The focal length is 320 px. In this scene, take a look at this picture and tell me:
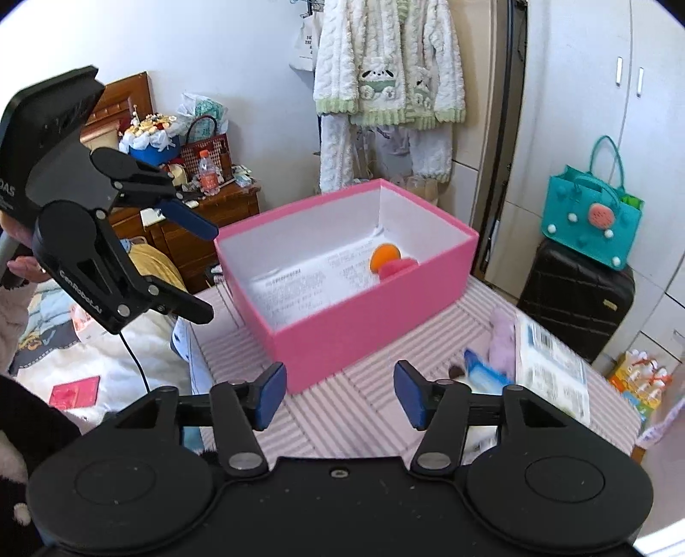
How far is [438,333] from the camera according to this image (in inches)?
15.77

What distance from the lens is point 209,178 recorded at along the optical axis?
1054mm

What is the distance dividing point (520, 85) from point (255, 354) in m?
1.155

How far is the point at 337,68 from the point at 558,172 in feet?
2.517

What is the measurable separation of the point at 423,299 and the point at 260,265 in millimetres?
240

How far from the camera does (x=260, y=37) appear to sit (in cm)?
104.5

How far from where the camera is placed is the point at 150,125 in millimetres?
895

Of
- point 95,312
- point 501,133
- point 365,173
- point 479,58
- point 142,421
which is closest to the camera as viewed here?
point 142,421

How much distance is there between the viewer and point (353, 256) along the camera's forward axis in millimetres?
520

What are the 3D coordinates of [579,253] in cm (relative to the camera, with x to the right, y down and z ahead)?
(70.4, -12.8, 73.2)

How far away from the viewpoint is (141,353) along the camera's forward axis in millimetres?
658

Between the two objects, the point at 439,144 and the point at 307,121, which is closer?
the point at 439,144

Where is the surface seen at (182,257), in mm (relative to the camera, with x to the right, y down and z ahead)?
(-598, -151, 1118)

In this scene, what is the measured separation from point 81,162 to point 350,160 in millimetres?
987

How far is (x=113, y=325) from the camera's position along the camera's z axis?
0.143m

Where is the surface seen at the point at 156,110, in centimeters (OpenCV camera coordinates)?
(-76.0, -77.6, 100.7)

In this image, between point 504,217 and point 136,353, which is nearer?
point 136,353

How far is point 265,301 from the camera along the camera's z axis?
44.5cm

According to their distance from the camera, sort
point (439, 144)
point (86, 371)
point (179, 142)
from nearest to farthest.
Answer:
point (86, 371)
point (179, 142)
point (439, 144)

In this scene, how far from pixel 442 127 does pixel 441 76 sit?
0.232m

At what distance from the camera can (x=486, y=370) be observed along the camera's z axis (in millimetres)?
243

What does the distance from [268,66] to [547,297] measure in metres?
1.466

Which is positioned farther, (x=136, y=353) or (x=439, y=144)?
(x=439, y=144)
